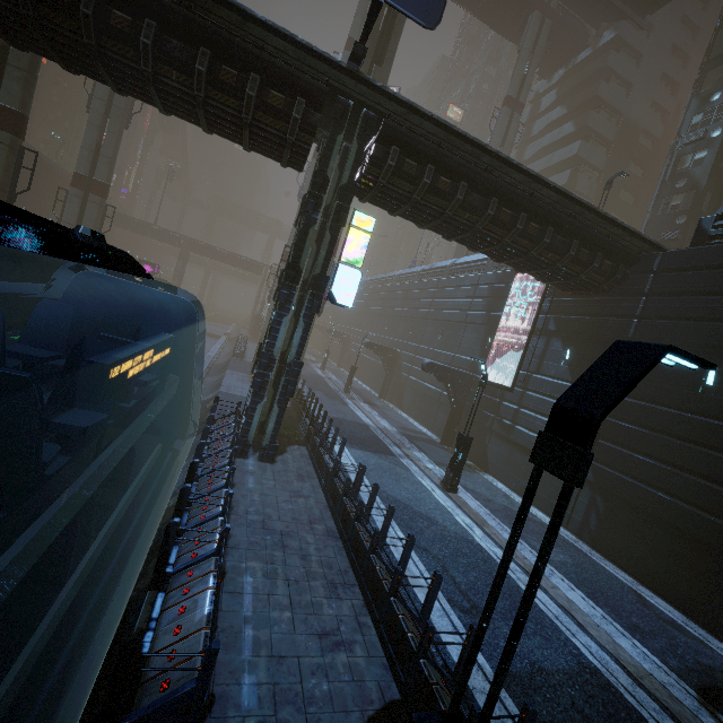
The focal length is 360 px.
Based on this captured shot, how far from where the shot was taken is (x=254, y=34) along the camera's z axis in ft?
32.5

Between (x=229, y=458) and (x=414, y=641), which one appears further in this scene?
(x=229, y=458)

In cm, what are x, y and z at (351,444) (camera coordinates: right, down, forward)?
(-46, 402, 1750)

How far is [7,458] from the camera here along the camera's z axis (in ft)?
7.20

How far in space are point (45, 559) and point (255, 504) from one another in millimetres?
6347

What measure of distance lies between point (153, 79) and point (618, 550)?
21367 mm

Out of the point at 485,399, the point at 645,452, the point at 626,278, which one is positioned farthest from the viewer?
the point at 485,399

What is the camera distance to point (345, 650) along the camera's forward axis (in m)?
6.09

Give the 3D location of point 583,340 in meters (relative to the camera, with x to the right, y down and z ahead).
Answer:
(10.30, -0.97, 16.78)

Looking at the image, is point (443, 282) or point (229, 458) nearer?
point (229, 458)

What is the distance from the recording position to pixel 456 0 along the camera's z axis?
37.4 meters

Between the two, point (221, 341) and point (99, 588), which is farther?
point (221, 341)

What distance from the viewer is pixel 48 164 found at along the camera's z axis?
4147 centimetres

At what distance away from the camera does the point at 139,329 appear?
530 centimetres

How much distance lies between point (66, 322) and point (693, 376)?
17218 mm

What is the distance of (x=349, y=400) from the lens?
95.0ft

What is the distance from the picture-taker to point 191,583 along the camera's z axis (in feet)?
18.9

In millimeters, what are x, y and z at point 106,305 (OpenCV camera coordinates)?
(-4352, -955, 6176)

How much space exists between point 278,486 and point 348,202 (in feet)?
30.4

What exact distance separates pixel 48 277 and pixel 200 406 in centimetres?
829

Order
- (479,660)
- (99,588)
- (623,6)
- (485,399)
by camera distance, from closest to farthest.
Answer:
(99,588) → (479,660) → (485,399) → (623,6)

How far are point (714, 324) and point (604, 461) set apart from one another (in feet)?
19.7

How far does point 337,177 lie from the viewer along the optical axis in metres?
14.1
